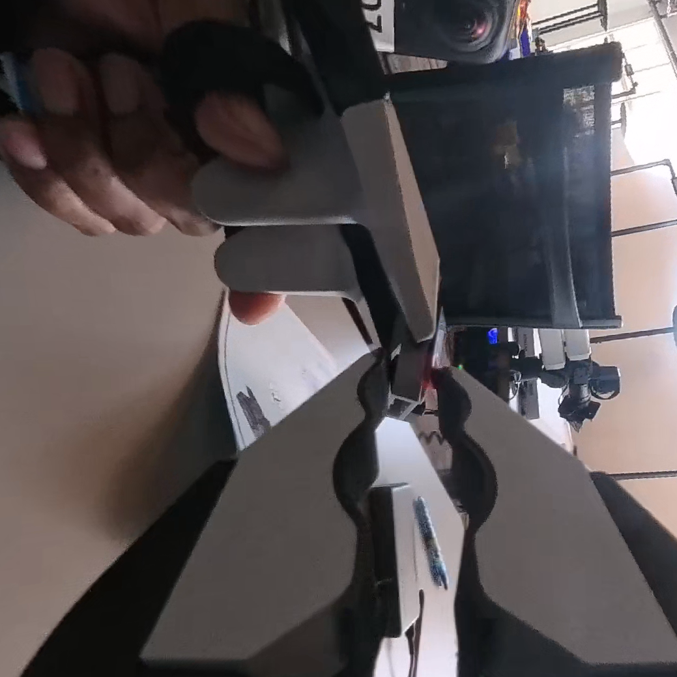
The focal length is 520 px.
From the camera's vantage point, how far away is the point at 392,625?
1.364ft

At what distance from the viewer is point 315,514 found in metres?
0.083

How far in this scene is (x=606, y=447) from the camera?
3982 millimetres

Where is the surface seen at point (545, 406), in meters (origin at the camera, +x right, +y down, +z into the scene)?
(0.629, 0.210, 1.475)

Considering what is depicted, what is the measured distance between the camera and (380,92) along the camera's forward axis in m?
0.152

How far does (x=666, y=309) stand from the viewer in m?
4.517

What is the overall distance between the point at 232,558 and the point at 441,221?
2.938ft

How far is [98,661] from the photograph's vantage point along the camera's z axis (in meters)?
0.064

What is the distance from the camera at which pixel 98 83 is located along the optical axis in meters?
0.184

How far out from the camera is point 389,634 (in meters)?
0.415

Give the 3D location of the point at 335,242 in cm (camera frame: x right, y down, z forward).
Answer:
(0.2, -3.1, 18.8)

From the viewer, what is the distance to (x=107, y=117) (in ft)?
0.605

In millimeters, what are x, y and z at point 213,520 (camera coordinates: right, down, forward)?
(-19, 29, 84)
